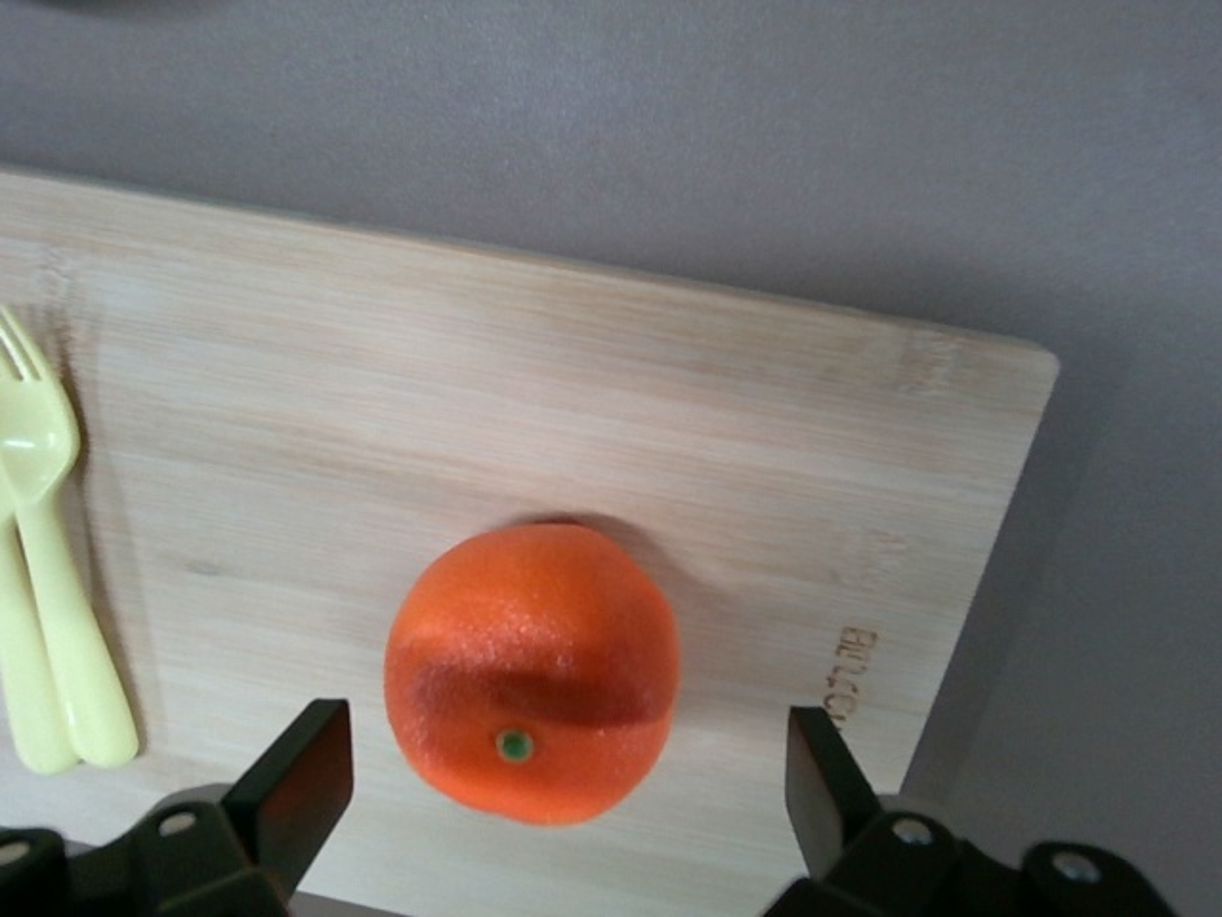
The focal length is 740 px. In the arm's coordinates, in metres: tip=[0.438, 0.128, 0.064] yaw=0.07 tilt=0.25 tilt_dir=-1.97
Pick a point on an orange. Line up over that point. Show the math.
Orange: pixel (531, 673)
Going straight down, the gripper lands at: (572, 740)
Gap right in the picture ~ -0.008 m
Gap up in the picture ~ 0.017 m
Picture right, in the arm's axes = (cos(yaw), sin(yaw)) = (cos(0.07), sin(0.07)) = (0.998, 0.070)
Picture up, in the arm's axes = (-sin(yaw), cos(yaw)) = (-0.070, 0.998)
Move = gap right * picture right + gap up * picture up = -0.008 * (0.998, 0.070) + 0.017 * (-0.070, 0.998) = (-0.009, 0.016) m
Goal = tip + move = (0.438, 0.128) + (-0.009, 0.016) = (0.429, 0.144) m
Length of the move = sqrt((-0.009)**2 + 0.016**2) = 0.018 m
Already lined up (within 0.02 m)? 0.018 < 0.02, so yes
